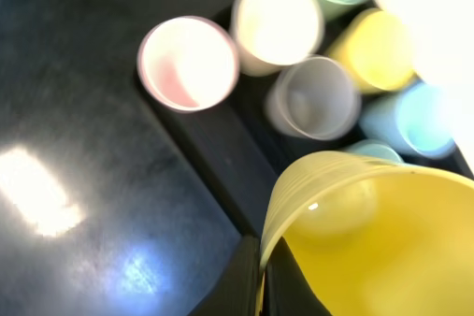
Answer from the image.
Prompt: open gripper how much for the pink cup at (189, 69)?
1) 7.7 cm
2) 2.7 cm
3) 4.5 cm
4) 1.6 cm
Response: 1) 7.7 cm

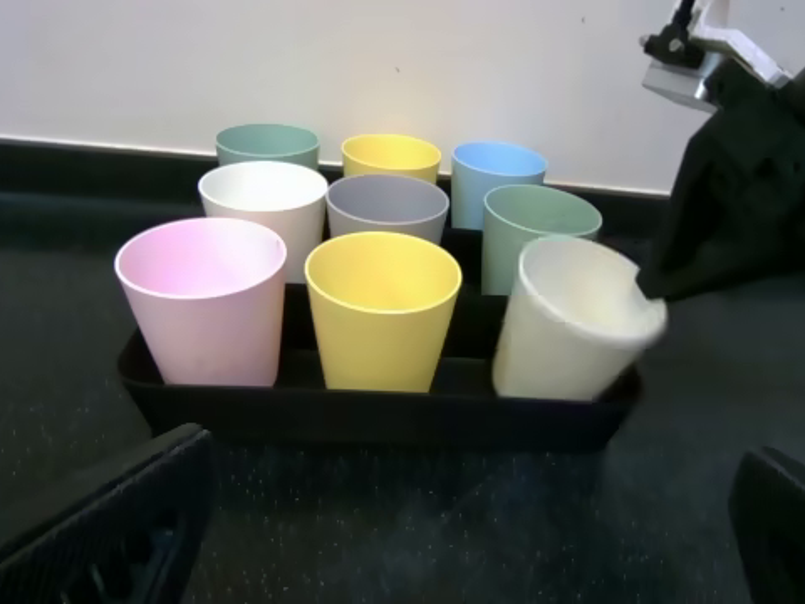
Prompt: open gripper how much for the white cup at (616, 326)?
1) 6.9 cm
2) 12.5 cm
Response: 1) 6.9 cm

